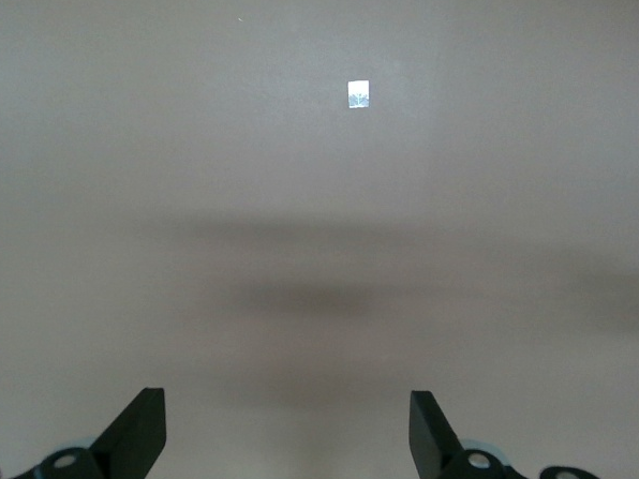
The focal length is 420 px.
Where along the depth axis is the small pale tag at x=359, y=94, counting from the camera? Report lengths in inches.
19.7 in.
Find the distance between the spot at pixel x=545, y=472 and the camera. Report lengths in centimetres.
10.1 cm.
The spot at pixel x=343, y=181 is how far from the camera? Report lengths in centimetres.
52.5 cm.
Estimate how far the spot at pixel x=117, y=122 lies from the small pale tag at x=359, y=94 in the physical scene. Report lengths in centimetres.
30.1 cm.
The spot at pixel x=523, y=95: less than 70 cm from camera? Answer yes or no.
Yes.
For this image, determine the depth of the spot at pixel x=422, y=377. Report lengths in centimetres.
58.4 cm.
